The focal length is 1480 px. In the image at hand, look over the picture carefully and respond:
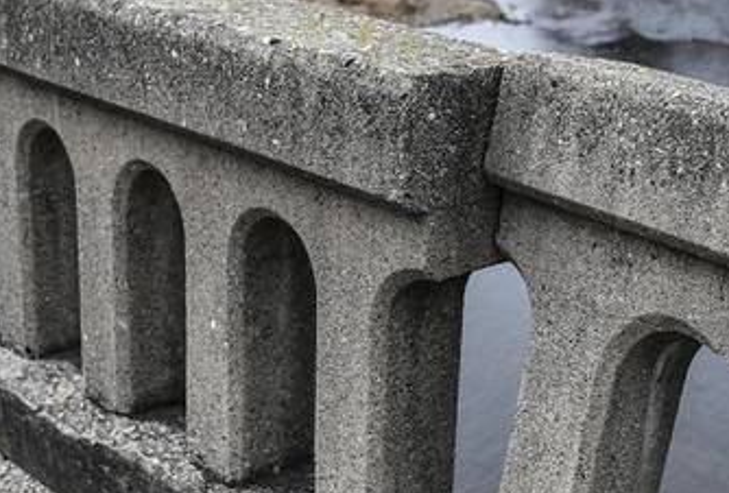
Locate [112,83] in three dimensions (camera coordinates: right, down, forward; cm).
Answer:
(-69, -45, 413)

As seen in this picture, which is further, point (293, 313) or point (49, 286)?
point (49, 286)

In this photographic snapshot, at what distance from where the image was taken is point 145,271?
452cm

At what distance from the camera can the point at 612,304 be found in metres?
3.11

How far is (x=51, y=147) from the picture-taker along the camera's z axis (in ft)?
16.0

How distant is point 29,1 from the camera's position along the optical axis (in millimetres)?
4418

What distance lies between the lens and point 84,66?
4.23m

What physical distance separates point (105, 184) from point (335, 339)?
3.44 feet

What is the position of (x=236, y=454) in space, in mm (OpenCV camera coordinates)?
(-356, 584, 4169)

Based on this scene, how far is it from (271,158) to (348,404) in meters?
0.65

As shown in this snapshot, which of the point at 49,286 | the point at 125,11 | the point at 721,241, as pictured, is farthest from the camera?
the point at 49,286

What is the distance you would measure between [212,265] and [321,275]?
472 mm

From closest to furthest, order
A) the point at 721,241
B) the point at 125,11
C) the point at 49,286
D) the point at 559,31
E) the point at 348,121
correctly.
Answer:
the point at 721,241 < the point at 348,121 < the point at 125,11 < the point at 49,286 < the point at 559,31

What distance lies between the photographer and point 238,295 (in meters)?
4.04

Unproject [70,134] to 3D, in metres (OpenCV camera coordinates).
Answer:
(-0.87, -0.33, 4.47)

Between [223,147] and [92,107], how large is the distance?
0.66 m

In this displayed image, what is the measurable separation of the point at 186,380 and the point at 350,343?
3.12 ft

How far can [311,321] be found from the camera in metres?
4.23

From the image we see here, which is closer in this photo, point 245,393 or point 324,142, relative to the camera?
point 324,142

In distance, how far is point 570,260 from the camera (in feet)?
10.5

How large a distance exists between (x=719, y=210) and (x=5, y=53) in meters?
2.53

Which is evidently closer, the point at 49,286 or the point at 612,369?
the point at 612,369

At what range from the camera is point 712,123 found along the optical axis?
2.83m
